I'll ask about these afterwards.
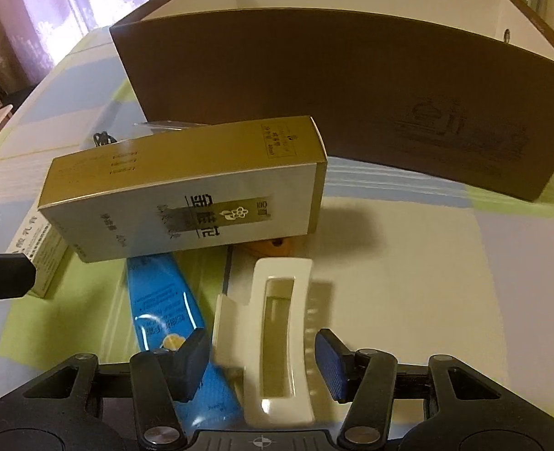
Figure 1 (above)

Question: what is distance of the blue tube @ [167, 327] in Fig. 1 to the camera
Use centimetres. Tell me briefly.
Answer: Looks like 17.3 centimeters.

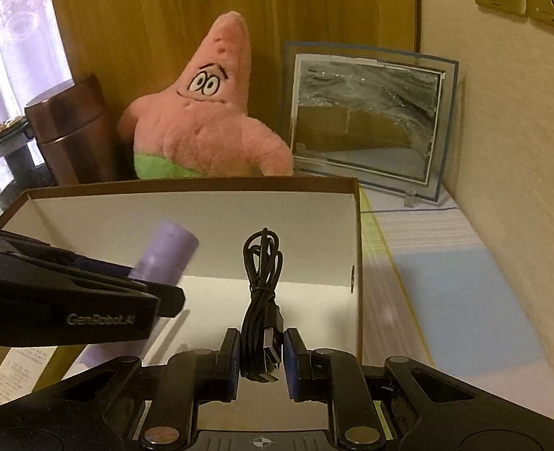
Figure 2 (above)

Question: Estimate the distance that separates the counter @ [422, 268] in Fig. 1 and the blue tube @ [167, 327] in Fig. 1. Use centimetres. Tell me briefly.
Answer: Best guess: 15.2 centimeters.

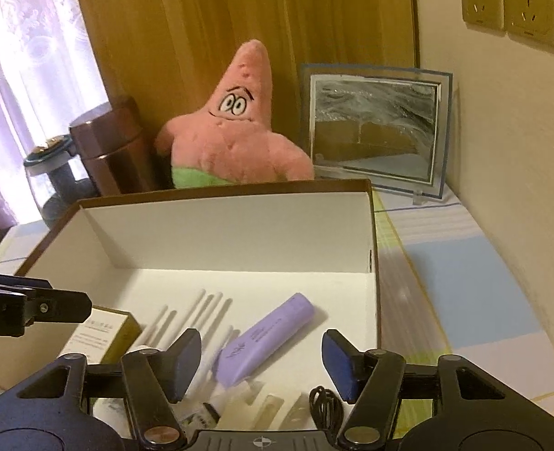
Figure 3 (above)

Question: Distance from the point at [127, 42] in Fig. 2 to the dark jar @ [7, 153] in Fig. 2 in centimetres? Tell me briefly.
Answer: Close to 22.8 centimeters.

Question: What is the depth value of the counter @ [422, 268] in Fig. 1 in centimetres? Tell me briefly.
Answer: It's roughly 19.2 centimeters from the lens.

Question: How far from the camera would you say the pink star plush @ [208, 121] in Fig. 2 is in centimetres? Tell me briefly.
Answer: Depth: 35.9 centimeters.

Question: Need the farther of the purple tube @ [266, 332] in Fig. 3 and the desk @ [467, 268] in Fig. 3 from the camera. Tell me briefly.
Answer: The desk is farther.

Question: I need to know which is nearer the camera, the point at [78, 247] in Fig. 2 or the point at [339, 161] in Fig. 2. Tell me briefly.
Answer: Looks like the point at [78, 247] in Fig. 2.

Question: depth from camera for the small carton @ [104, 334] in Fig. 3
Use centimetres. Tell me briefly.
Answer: It's roughly 29.8 centimeters from the lens.

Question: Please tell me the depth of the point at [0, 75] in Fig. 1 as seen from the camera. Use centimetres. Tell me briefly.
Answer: The depth is 137.1 centimeters.

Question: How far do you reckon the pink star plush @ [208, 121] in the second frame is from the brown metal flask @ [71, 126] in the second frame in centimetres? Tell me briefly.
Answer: Roughly 17.7 centimeters in a straight line.

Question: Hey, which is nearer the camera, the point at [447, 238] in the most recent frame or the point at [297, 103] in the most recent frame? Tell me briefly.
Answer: Should be the point at [447, 238] in the most recent frame.

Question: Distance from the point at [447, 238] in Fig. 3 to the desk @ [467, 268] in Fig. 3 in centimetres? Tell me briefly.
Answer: It's about 5.4 centimeters.

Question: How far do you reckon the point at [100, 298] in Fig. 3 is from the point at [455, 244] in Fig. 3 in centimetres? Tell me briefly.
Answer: Around 45.2 centimeters, point to point.

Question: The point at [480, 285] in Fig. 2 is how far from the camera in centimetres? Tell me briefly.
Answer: Depth: 29.6 centimeters.

